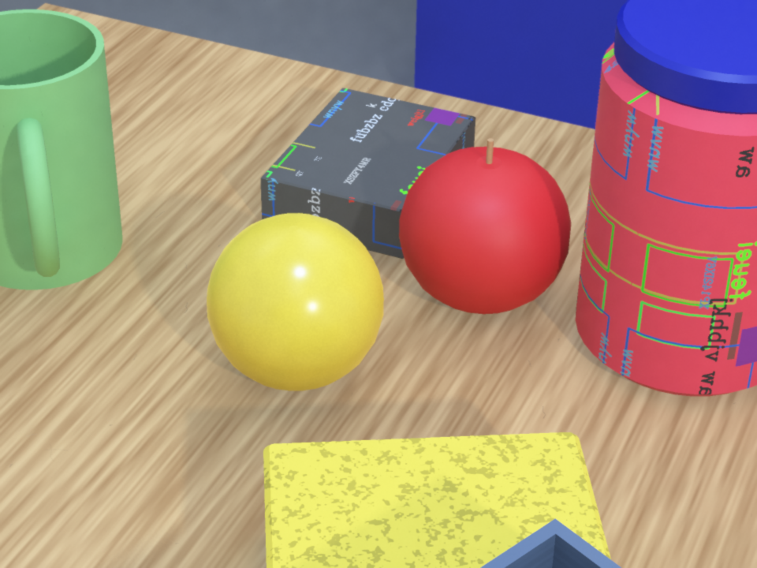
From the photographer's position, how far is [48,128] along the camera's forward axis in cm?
62.5

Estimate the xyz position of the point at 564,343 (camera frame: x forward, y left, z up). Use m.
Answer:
(0.642, -0.074, -0.024)

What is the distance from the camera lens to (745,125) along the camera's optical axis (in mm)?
542

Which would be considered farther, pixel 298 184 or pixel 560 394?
pixel 298 184

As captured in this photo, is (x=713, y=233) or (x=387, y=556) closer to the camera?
(x=387, y=556)

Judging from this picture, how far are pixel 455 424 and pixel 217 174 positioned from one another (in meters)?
0.202

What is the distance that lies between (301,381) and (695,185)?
6.22 inches

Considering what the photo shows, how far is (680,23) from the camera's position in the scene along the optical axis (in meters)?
0.565

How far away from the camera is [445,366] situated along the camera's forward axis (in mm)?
629

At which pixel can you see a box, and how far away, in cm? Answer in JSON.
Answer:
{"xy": [363, 163], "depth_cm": 70.3}

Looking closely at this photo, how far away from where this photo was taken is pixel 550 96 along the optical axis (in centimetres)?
236.3

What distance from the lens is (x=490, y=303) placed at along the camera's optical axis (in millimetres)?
632

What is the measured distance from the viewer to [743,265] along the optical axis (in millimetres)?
573

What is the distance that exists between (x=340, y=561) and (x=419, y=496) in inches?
1.49

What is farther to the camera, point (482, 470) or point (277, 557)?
point (482, 470)

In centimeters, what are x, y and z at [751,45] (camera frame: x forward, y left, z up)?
(55.2, -12.8, 8.2)

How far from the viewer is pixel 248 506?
1.849 ft

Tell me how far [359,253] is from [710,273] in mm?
127
